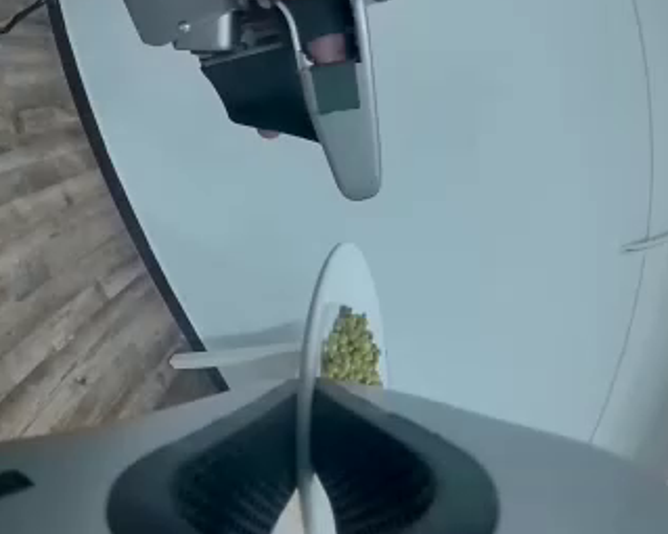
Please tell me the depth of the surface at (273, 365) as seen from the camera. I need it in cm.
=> About 143.7 centimeters.
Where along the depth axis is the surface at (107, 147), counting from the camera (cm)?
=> About 103.6 centimeters.
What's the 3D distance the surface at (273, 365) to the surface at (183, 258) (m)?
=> About 0.634 meters.
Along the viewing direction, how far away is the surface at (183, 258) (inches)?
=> About 49.0 inches.
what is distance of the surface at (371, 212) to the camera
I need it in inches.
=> About 42.7 inches.
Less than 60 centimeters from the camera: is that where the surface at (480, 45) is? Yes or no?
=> No.
